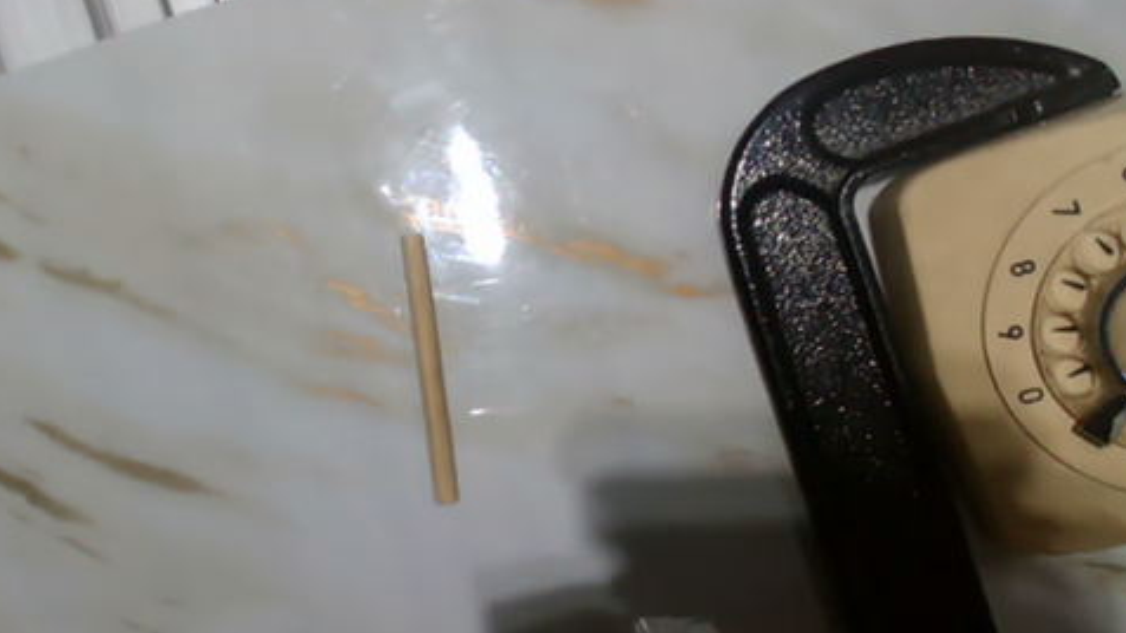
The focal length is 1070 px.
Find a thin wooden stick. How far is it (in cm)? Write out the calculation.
Location: (414, 244)
Edges: (413, 234), (448, 503)
Apparent size = √((448 - 413)² + (503 - 234)²) = 271 px
Physical size ≈ 10.1 cm
Distance = focal length × physical size / apparent size = 1070 × 10.1 / 271 = 39.9 cm
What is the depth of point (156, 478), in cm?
40.3
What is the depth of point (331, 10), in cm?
39.0
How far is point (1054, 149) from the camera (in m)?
0.33
